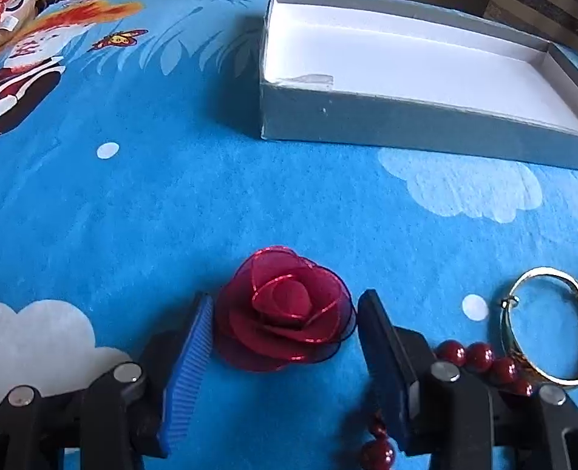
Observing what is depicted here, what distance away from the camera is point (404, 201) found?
17.1 cm

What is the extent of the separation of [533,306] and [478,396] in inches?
4.05

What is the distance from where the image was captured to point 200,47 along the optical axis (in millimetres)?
250

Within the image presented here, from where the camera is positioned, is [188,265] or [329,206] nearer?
[188,265]

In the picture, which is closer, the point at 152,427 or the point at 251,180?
the point at 152,427

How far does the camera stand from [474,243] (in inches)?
6.28

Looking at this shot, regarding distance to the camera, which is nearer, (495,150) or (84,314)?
(84,314)

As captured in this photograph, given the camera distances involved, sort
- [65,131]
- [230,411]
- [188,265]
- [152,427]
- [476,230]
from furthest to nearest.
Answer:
[65,131], [476,230], [188,265], [230,411], [152,427]

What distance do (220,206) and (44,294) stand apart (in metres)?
0.087

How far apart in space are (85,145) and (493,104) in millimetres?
273

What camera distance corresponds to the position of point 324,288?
11.7cm

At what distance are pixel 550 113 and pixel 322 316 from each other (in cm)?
26.9

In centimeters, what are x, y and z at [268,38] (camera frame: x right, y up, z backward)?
(-1.2, 11.5, -19.9)

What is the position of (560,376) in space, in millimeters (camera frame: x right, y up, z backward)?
(114, -62, -120)

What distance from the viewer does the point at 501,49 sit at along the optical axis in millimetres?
293

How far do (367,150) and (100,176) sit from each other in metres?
0.138

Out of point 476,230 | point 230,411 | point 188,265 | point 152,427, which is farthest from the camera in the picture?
point 476,230

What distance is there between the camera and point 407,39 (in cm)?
28.6

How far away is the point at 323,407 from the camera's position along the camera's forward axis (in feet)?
0.379

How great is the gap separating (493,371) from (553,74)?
1.079ft

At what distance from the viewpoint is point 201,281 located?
14.0 centimetres

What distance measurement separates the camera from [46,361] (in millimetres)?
113

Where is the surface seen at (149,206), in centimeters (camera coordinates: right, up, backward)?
(-6.2, 1.2, -15.9)
